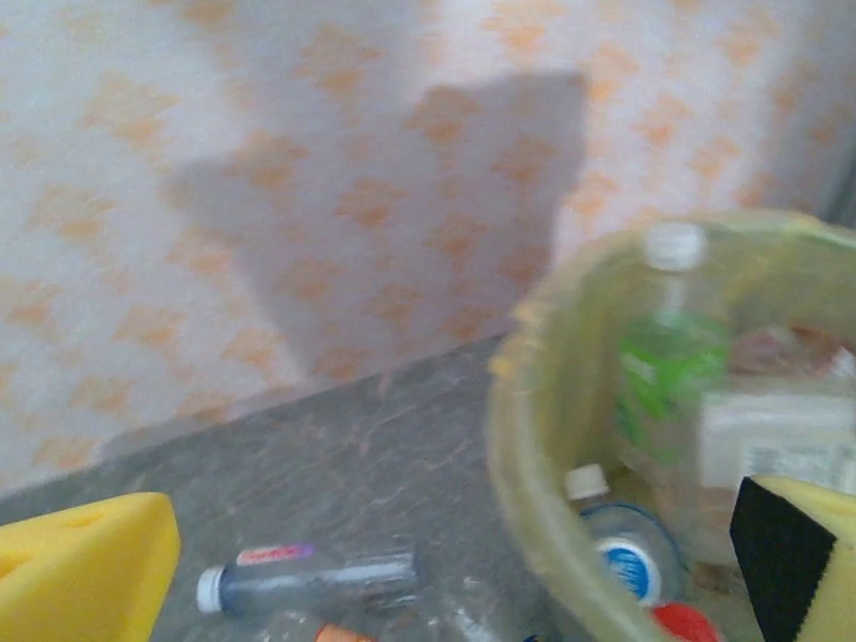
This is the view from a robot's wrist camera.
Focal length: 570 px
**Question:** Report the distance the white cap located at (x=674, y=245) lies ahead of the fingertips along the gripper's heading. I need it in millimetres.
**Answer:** about 222mm

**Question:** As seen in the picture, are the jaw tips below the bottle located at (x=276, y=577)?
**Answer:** no

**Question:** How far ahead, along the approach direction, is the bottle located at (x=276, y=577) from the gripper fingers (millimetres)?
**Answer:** about 230mm

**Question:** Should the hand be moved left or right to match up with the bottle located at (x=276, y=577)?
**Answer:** left

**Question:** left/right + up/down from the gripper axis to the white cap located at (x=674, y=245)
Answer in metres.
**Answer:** right by 0.121m; down by 0.037m

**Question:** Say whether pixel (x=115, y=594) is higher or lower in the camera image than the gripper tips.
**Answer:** lower

